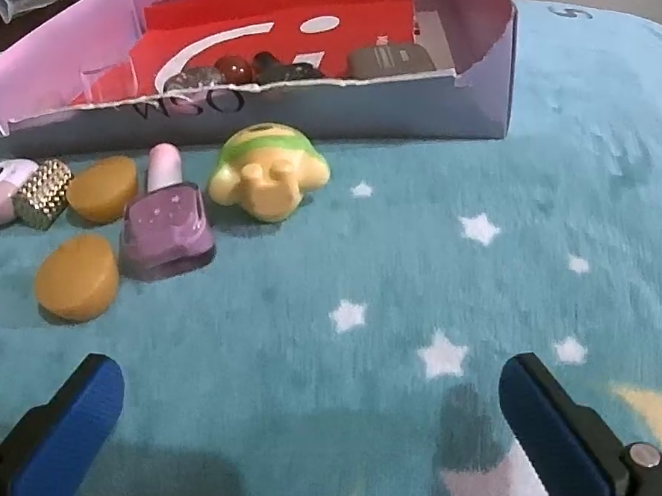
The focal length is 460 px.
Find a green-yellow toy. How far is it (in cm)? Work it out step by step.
Position in the image: (269, 165)
Edge pixels: (220, 151), (314, 189)
Apparent size = sqrt((314 - 220)^2 + (189 - 151)^2) = 101 px
Actual size ≈ 4.0 cm
Depth = focal length * actual size / apparent size = 460 * 4.0 / 101 = 18.2 cm
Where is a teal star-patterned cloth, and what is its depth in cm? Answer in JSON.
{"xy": [314, 491], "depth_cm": 10.9}
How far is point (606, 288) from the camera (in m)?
0.14
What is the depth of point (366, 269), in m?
0.16
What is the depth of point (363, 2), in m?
0.35
